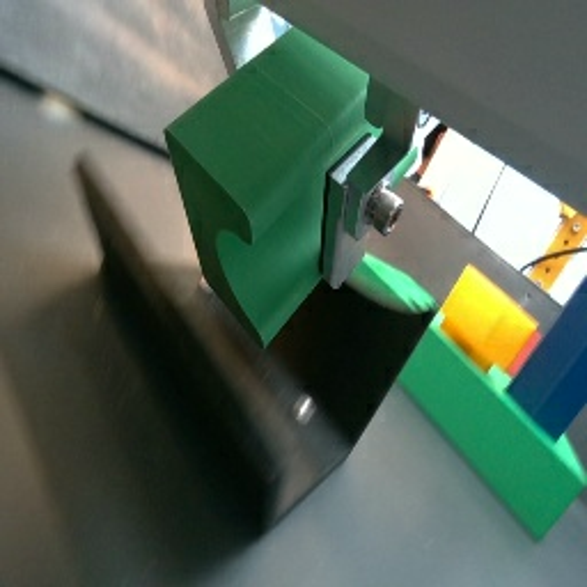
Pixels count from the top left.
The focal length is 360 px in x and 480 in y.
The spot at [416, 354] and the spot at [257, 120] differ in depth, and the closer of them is the spot at [257, 120].
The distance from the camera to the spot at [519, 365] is 42 centimeters.
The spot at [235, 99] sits 11 centimeters from the camera.
